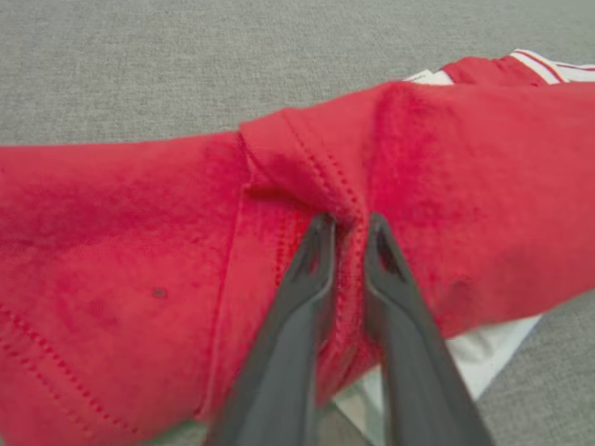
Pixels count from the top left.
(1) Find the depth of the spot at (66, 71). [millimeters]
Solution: 171 millimeters
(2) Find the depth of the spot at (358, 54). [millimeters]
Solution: 195 millimeters
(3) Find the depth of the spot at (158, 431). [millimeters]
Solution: 101 millimeters
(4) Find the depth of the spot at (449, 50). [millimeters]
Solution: 205 millimeters
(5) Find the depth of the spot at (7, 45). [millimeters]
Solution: 180 millimeters
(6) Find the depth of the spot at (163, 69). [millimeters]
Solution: 176 millimeters
